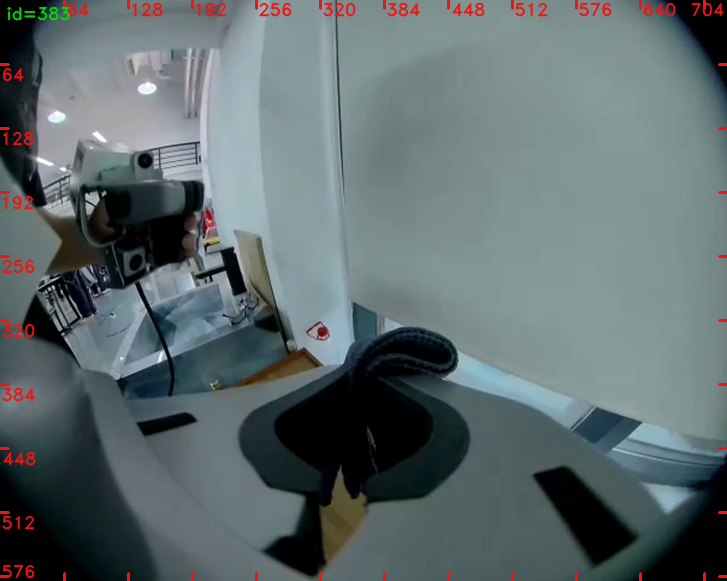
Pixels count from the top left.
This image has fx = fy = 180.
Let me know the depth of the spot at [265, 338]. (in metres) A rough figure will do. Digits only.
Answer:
0.48
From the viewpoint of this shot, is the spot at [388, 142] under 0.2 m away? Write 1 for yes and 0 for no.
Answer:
0
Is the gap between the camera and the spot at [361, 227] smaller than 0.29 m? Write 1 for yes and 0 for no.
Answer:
0
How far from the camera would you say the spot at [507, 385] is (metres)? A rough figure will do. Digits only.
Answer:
0.52
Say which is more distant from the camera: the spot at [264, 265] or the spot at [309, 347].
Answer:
spot at [309, 347]
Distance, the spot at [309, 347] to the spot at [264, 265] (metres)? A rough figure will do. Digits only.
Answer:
0.31
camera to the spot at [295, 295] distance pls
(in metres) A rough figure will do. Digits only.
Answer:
0.51
